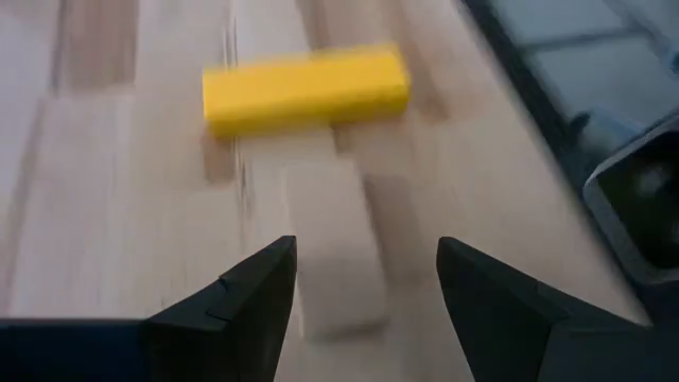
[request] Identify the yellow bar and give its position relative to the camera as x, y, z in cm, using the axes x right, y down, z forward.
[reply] [-0.3, -4.9, 15.4]
